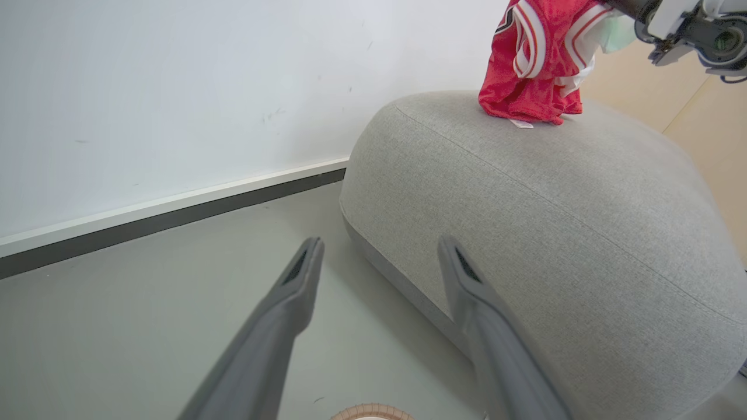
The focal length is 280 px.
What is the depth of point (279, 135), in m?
0.58
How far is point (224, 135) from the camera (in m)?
0.50
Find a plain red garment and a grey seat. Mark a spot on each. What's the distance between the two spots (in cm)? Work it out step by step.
Plain red garment: pixel (543, 42), depth ≈ 33.7 cm
Grey seat: pixel (574, 205), depth ≈ 31.3 cm
Difference in the image plane ≈ 20.2 cm
Depth difference = 33.7 − 31.3 = 2.4 cm
Total distance = √(difference in the image plane² + depth difference²) = √(20.2² + 2.4²) = 20.3 cm
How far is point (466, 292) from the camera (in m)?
0.08
